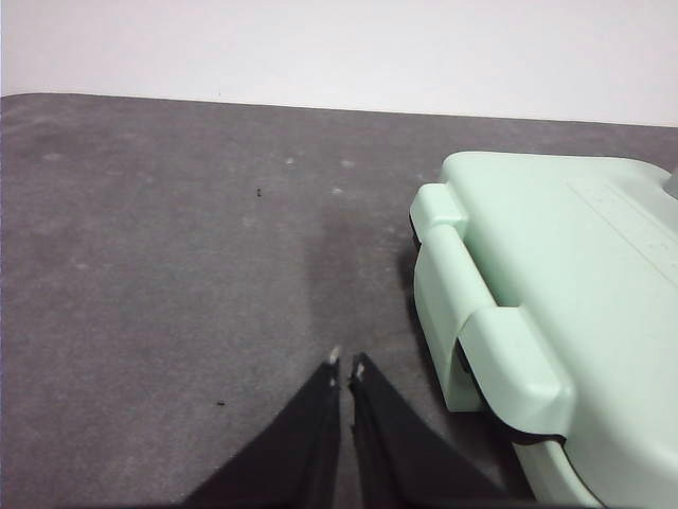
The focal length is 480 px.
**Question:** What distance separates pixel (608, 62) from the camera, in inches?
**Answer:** Roughly 27.6 inches from the viewpoint.

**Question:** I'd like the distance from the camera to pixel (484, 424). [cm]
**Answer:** It's roughly 25.1 centimeters from the lens.

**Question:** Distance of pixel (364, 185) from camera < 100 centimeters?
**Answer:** yes

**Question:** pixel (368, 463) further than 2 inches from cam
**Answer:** yes

